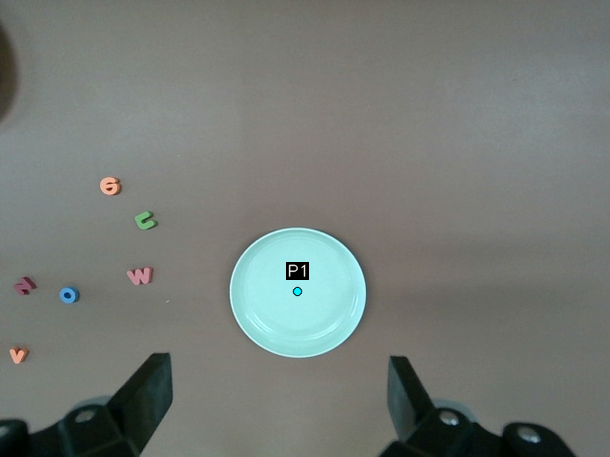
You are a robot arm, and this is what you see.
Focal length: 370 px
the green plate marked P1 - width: 199 millimetres
